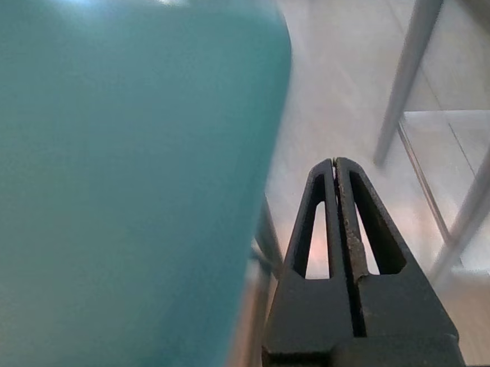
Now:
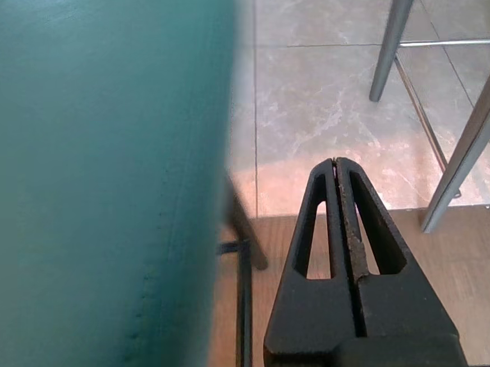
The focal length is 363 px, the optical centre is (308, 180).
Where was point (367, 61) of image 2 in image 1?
[373, 128]
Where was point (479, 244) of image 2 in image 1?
[482, 312]
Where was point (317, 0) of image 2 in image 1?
[327, 70]
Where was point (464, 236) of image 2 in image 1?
[467, 303]
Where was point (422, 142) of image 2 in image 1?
[423, 207]
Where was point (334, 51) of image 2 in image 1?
[341, 118]
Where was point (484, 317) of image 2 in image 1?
out of view
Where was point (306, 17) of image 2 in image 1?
[316, 86]
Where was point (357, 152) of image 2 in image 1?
hidden
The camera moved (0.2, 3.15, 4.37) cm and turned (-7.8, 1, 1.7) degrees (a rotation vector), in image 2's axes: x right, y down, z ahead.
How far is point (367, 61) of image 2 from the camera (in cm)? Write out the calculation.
Same point in image 1: (373, 128)
Lens distortion: small
Corrected for the turn = (373, 128) rotated by (7.8, -1, -1.7) degrees = (366, 75)
Disparity in y = 75 - 61 = 14 px
Pixels from centre = 75 - 180 = -105 px
Depth = (focal length * move down - pixels from centre * move ahead) / disparity = (363 * 3.15 - (-105) * 4.37) / 14 = (1143.45 - (-458.85)) / 14 = 1602.3 / 14 = 114.5 cm
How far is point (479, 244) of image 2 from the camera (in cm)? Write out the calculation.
Same point in image 1: (482, 312)
Lens distortion: small
Corrected for the turn = (482, 312) rotated by (7.8, -1, -1.7) degrees = (471, 253)
Disparity in y = 253 - 244 = 9 px, too small to triangulate
Depth by eye: about 79.5 cm
